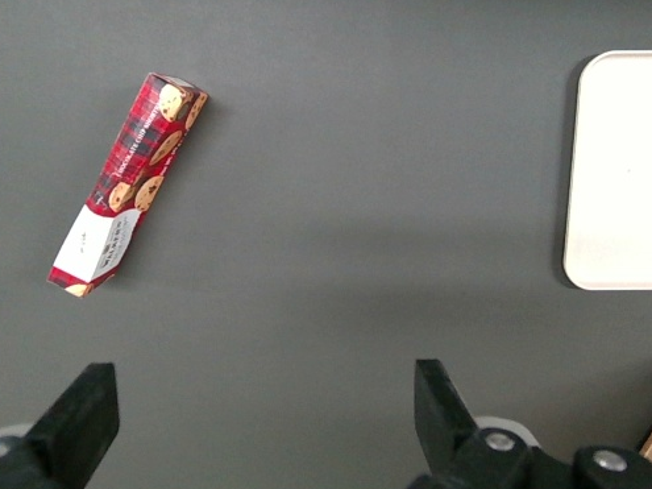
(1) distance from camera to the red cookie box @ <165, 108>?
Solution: It's roughly 44.5 cm from the lens.
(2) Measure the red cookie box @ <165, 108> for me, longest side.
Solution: It measures roughly 22.5 cm.
